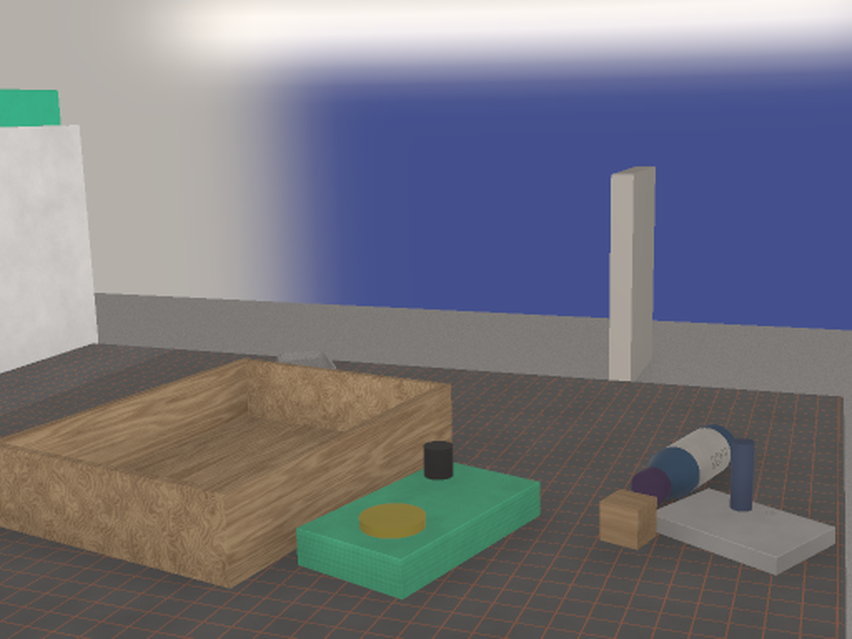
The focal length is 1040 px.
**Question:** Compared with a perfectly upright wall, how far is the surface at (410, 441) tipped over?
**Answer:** 0 deg.

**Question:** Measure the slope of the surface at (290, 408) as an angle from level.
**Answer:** 90 deg.

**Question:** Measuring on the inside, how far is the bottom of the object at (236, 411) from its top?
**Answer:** 6 centimeters.

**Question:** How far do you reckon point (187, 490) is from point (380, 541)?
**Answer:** 14 centimeters.

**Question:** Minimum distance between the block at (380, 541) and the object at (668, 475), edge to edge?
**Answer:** 8 centimeters.

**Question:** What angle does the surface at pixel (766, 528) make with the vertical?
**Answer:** 90 deg.

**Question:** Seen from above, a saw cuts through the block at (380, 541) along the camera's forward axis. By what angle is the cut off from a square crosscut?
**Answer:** 53 deg.

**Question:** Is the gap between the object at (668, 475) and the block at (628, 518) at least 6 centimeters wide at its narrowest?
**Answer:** No.

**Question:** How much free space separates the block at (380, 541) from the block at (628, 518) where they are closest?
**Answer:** 6 centimeters.

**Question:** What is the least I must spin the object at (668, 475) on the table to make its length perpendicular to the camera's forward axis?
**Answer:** 51 deg.

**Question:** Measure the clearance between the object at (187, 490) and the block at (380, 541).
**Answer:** 2 centimeters.

